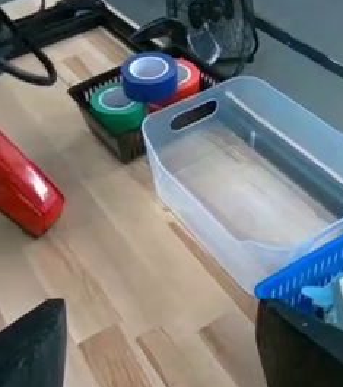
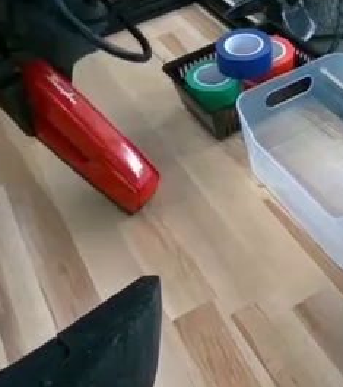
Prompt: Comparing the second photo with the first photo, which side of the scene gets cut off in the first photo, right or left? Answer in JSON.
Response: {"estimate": "left"}

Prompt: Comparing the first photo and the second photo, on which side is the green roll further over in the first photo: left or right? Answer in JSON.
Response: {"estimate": "left"}

